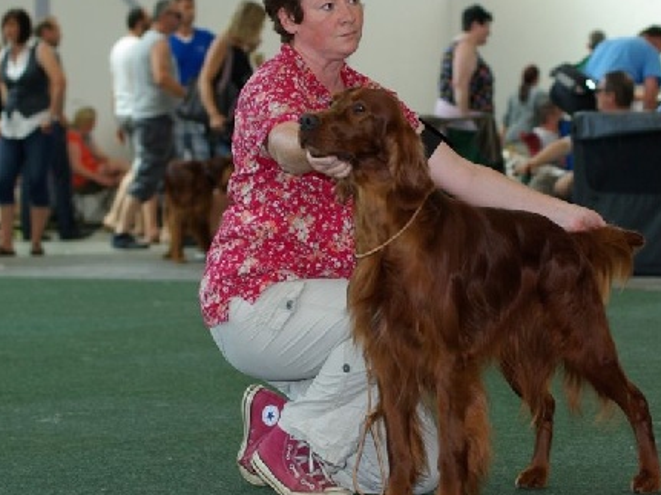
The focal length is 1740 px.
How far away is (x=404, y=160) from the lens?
3.01 m

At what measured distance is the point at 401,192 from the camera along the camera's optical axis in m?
3.01

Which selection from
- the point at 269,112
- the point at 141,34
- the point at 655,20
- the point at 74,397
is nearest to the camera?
the point at 269,112

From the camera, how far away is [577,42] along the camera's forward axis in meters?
17.9

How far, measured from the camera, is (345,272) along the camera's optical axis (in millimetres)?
3460

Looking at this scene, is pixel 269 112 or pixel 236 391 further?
pixel 236 391

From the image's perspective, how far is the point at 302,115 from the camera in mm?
2973

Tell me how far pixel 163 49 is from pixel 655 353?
6251 mm

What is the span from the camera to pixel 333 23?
133 inches

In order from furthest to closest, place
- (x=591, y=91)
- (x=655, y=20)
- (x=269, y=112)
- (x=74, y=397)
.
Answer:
(x=655, y=20) > (x=591, y=91) > (x=74, y=397) > (x=269, y=112)

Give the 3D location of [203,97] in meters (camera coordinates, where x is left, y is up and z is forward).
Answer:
(0.74, 0.87, 10.12)

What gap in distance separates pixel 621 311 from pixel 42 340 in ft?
7.54

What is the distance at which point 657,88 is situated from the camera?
10860mm

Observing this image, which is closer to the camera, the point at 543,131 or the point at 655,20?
the point at 543,131

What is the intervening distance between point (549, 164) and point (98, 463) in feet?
22.8

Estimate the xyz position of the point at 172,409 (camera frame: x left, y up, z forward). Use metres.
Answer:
(0.42, -0.43, 4.67)

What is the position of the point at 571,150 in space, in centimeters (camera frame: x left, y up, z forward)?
(-134, 54, 966)

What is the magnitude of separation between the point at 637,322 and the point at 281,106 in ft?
11.7

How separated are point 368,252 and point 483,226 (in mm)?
243

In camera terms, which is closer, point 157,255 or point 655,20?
point 157,255

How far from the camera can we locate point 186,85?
11.7 meters

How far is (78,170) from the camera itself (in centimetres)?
1484

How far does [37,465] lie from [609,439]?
1.30m
